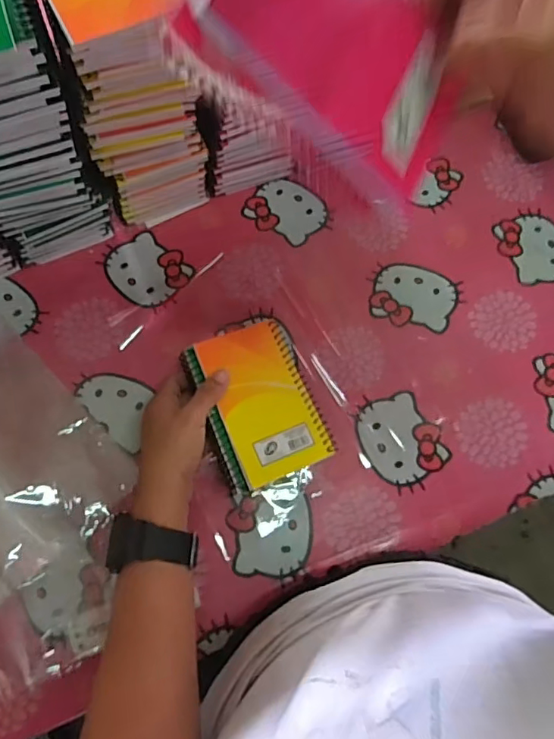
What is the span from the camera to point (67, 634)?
42.8 cm

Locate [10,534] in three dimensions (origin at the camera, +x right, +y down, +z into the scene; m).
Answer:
(-0.224, 0.137, 0.425)

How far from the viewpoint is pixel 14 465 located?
0.443 meters

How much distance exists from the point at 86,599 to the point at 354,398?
0.294 meters

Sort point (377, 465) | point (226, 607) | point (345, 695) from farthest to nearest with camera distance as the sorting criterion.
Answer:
point (377, 465) > point (226, 607) > point (345, 695)

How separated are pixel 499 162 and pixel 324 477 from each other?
40.0 cm

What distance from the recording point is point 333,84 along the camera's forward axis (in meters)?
0.207

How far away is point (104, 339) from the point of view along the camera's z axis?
485 mm

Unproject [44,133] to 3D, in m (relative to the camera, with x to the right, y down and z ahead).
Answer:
(-0.162, -0.166, 0.332)

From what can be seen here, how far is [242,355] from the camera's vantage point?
0.461m

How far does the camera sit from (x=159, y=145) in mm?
428

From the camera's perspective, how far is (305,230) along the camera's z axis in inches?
21.43

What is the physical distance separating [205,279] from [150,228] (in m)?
0.082

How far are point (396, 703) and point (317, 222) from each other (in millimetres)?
430

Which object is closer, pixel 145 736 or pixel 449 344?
pixel 145 736

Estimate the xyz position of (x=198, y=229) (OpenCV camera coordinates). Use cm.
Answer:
(-8.4, -14.9, 52.8)

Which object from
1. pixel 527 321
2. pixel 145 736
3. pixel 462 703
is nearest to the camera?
pixel 462 703

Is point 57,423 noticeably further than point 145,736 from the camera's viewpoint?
Yes

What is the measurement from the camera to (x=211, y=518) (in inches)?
18.21

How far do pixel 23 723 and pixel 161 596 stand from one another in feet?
0.593

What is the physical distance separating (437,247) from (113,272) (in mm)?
341

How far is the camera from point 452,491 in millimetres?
499

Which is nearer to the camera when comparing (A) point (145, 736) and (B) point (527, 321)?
(A) point (145, 736)
